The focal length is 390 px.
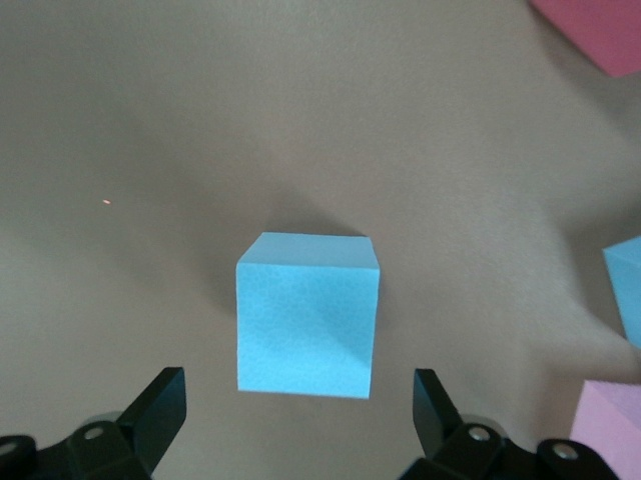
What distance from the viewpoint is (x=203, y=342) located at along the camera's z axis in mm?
232

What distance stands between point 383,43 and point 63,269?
21.6 cm

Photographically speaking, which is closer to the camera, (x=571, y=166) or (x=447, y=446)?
(x=447, y=446)

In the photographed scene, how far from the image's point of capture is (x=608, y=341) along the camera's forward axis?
8.73 inches

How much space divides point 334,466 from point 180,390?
147 mm

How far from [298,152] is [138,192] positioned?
0.299 ft

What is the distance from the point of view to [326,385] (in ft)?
0.528

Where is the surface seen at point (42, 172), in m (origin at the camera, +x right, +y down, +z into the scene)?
(-0.155, -0.040, 0.212)

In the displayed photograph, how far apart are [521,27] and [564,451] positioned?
0.605ft

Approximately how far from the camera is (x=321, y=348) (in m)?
0.157

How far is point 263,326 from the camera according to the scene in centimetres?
15.6

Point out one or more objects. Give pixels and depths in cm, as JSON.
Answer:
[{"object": "light blue block", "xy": [307, 319], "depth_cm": 15.5}]

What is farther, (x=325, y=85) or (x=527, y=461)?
(x=325, y=85)

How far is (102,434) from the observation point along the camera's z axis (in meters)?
0.104

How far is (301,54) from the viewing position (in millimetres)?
193

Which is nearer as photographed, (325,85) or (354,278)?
(354,278)

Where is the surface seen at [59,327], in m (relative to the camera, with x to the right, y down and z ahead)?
(-0.160, 0.051, 0.233)

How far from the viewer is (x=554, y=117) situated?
0.195 m
